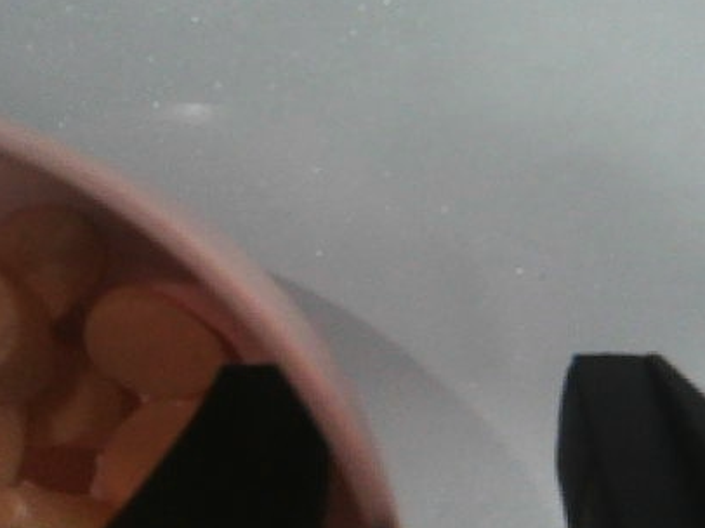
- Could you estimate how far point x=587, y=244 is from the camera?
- 14.1 cm.
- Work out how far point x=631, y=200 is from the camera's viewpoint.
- 13.7 cm.
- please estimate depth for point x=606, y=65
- 13.5 cm.
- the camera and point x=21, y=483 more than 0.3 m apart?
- No.
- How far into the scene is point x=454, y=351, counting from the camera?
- 14.8 cm.
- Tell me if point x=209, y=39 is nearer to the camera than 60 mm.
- No.
